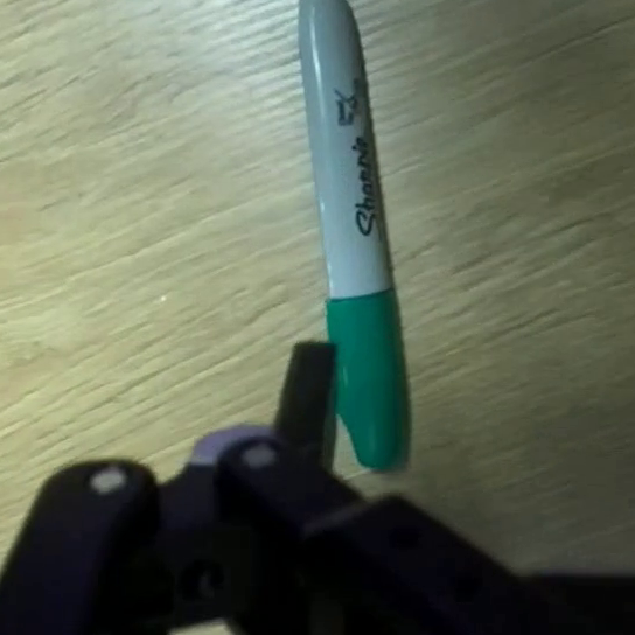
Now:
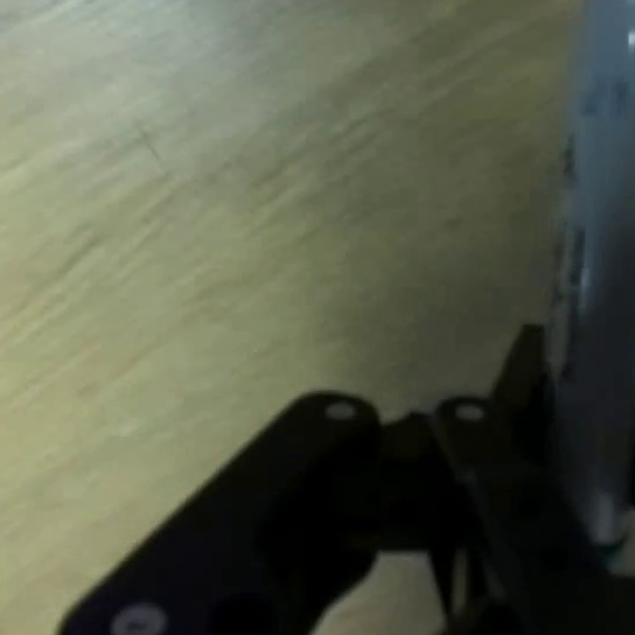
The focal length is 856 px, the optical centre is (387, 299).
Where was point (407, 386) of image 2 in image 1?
[572, 513]
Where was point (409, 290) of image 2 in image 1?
[593, 407]
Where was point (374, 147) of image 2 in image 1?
[584, 250]
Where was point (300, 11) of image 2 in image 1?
[534, 102]
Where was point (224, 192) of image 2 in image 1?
[421, 269]
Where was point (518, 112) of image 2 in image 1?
out of view
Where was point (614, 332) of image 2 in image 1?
moved
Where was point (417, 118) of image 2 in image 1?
out of view
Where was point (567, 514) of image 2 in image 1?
on the gripper
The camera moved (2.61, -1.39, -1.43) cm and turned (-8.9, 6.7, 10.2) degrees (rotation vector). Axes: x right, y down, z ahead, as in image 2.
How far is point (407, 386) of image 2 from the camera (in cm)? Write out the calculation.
In image 1: (572, 513)
Lens distortion: small
Without the rotation = (572, 513) rotated by (8.9, -6.7, -10.2) degrees = (488, 348)
Disparity in x = 488 - 407 = 81 px
Pixels from centre = 488 - 387 = 101 px
Depth = (focal length × move right - pixels from centre × move ahead) / disparity = (856 × 2.61 - 101 × (-1.43)) / 81 = (2234.16 - (-144.43)) / 81 = 2378.59 / 81 = 29.4 cm
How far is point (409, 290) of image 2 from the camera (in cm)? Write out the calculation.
In image 1: (593, 407)
Lens distortion: small
Without the rotation = (593, 407) rotated by (8.9, -6.7, -10.2) degrees = (493, 245)
Disparity in x = 493 - 409 = 84 px
Pixels from centre = 493 - 387 = 106 px
Depth = (focal length × move right - pixels from centre × move ahead) / disparity = (856 × 2.61 - 106 × (-1.43)) / 84 = (2234.16 - (-151.58)) / 84 = 2385.74 / 84 = 28.4 cm
